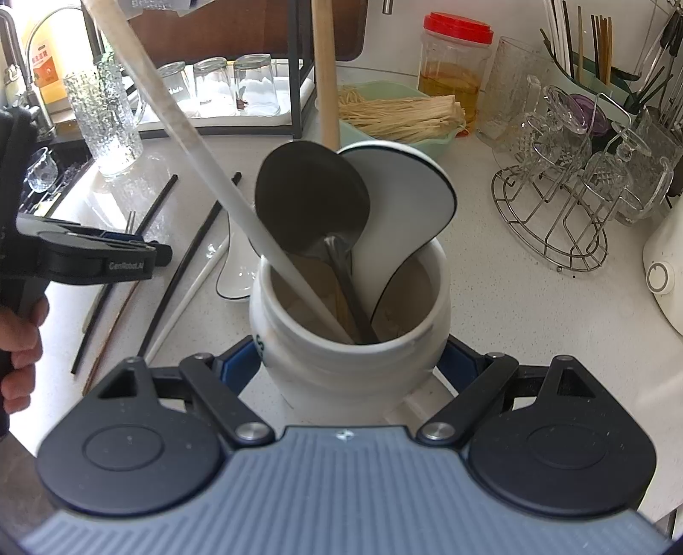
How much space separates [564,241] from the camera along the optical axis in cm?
29.5

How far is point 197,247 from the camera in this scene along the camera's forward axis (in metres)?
0.268

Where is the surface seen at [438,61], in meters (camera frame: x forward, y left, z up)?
(0.331, -0.116, 0.259)

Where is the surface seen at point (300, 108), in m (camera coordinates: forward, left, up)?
(0.342, 0.055, 0.187)

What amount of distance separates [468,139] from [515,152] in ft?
0.233

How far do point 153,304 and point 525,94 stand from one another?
0.462 m

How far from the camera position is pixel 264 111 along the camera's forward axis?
38.6cm

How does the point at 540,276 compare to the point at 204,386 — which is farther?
the point at 540,276

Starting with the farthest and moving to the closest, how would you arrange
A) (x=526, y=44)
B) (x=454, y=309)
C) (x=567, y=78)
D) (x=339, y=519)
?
1. (x=526, y=44)
2. (x=567, y=78)
3. (x=454, y=309)
4. (x=339, y=519)

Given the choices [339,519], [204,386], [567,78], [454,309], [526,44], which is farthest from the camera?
[526,44]

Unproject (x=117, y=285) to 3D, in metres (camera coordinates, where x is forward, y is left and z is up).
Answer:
(0.237, 0.212, -0.019)

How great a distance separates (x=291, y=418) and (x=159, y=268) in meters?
0.176

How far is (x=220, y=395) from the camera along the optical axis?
0.068m

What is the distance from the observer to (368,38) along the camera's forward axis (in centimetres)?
39.0

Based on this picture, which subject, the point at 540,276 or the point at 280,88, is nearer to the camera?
the point at 540,276

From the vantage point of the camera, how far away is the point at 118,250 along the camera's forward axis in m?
0.143

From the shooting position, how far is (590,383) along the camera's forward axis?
0.067m

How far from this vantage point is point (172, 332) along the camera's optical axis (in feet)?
0.713

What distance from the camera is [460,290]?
255 mm

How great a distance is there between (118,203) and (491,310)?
0.411 m

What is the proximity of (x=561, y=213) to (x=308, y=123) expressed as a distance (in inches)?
13.57

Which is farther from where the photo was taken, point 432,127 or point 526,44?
point 526,44

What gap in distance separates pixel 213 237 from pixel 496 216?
28.8cm
